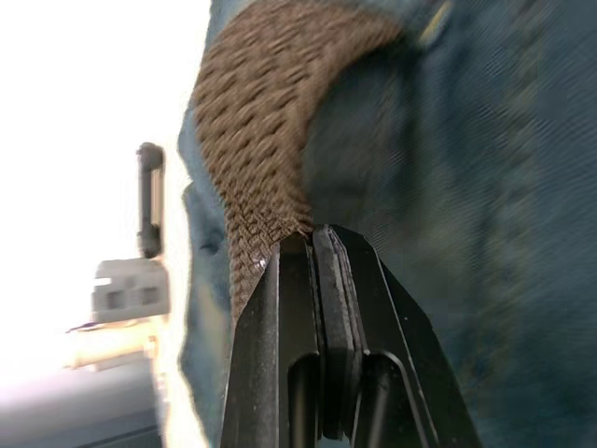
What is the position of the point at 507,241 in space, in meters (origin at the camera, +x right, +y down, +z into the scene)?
(0.056, 0.006, 0.095)

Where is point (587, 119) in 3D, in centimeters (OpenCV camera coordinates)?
(6.5, -2.3, 8.0)

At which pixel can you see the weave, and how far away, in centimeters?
(266, 140), 9.2 centimeters

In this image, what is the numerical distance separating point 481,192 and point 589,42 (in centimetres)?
4.0

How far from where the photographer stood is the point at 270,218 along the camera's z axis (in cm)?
9.8

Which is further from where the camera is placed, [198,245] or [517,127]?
[198,245]

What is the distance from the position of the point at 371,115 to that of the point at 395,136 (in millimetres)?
10

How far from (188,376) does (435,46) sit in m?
0.51

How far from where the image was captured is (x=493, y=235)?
0.10 meters

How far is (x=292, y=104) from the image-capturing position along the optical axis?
9.0 centimetres

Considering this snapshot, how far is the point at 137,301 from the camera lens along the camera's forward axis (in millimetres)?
623

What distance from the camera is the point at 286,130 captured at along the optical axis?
9.0 cm

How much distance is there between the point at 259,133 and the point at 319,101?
17 mm

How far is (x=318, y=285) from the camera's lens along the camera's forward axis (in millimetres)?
69

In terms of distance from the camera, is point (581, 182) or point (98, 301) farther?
point (98, 301)

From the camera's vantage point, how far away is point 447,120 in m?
0.10

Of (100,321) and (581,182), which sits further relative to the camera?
(100,321)

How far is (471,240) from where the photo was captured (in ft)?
0.34
